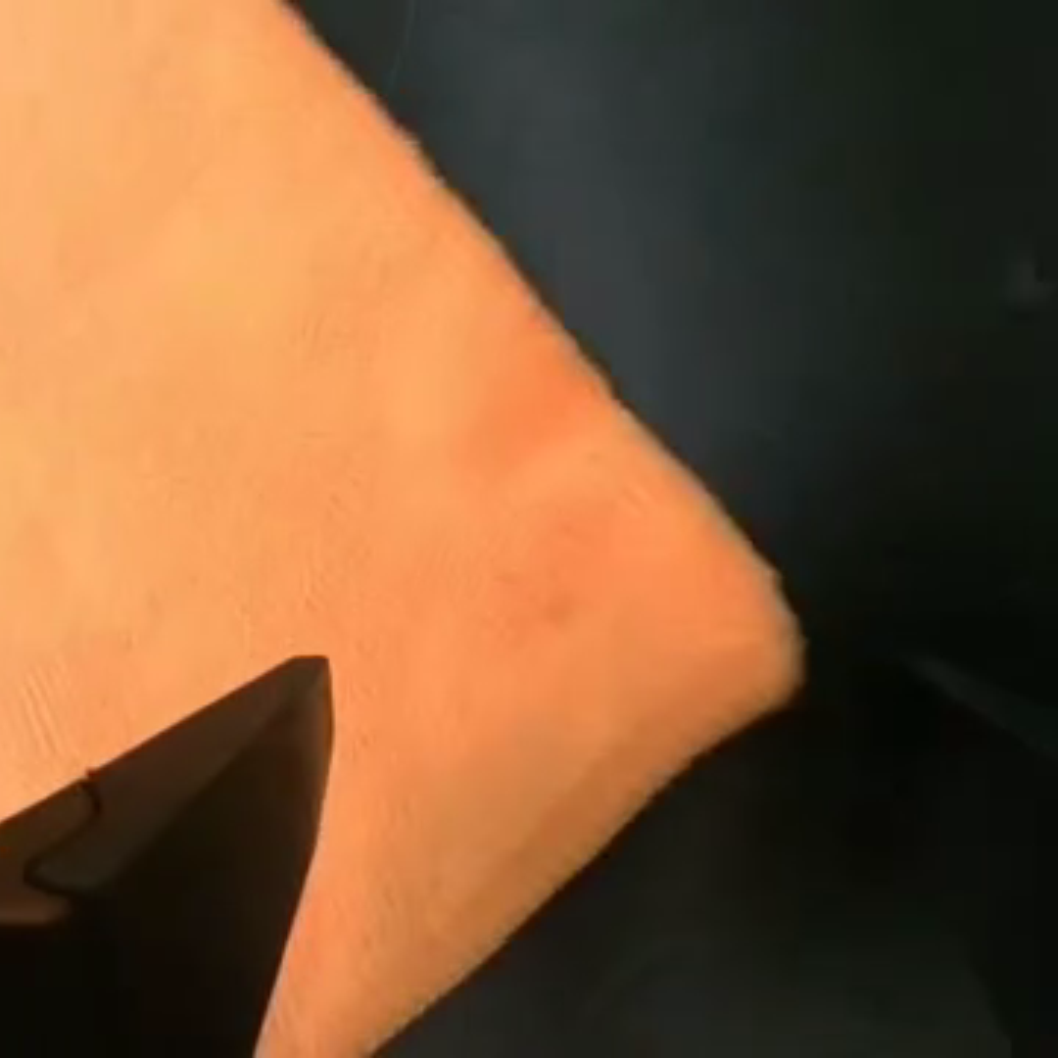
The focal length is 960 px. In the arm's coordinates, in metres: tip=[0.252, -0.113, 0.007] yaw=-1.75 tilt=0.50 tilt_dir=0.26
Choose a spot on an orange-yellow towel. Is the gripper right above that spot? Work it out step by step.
Orange-yellow towel: at (95, 409)
Going straight down, the gripper lands at: (619, 701)
Offset right in the picture ≈ -0.074 m
Offset up in the picture ≈ 0.040 m
Picture right, in the arm's axes = (cos(yaw), sin(yaw)) = (cos(-1.75), sin(-1.75)) = (-0.178, -0.984)
Picture up, in the arm's axes = (-sin(yaw), cos(yaw)) = (0.984, -0.178)
Move = offset right * picture right + offset up * picture up = -0.074 * (-0.178, -0.984) + 0.040 * (0.984, -0.178) = (0.053, 0.066) m
New position = tip + move = (0.252, -0.113) + (0.053, 0.066) = (0.305, -0.047) m
Length of the move = sqrt(0.053^2 + 0.066^2) = 0.085 m
Lined up (within 0.02 m)? 0.085 >= 0.02, so no
